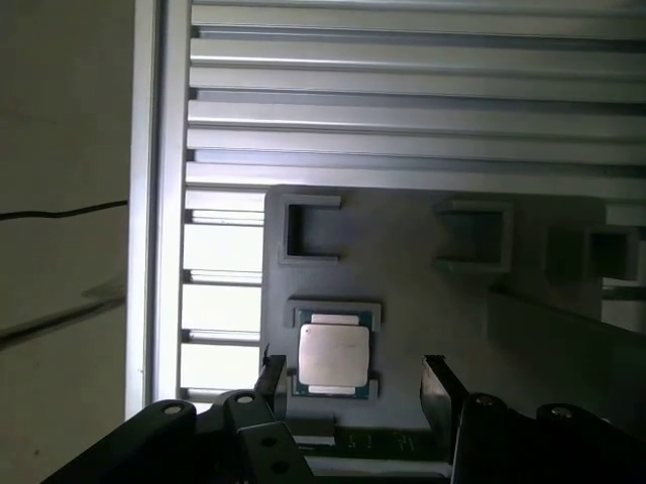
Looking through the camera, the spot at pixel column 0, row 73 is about 107.3 cm away.
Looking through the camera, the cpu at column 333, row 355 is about 23.9 cm away.
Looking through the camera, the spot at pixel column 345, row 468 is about 25.0 cm away.
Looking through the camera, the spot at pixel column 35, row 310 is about 109.2 cm away.
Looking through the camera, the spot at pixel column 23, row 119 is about 107.5 cm away.
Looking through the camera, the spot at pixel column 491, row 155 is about 25.6 cm away.
